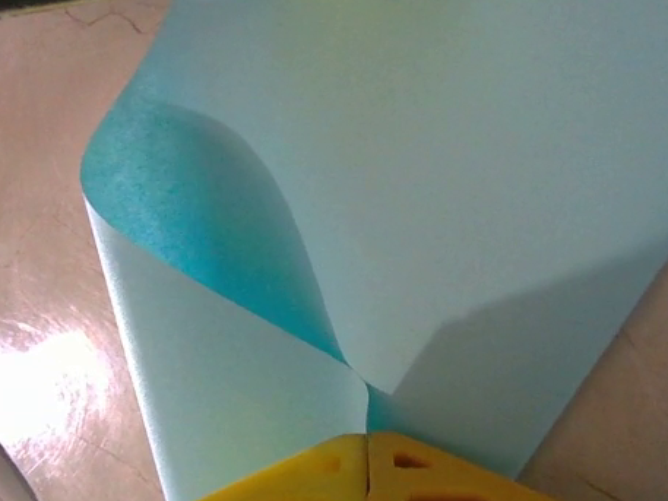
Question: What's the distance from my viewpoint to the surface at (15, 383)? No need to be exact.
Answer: 0.19 m

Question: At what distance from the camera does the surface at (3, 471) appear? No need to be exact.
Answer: 0.21 m

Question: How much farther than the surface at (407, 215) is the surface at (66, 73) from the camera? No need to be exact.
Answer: 0.06 m

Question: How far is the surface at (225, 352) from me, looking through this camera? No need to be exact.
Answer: 0.11 m

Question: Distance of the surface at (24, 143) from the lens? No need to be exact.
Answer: 0.16 m

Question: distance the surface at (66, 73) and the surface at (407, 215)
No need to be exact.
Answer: 0.10 m

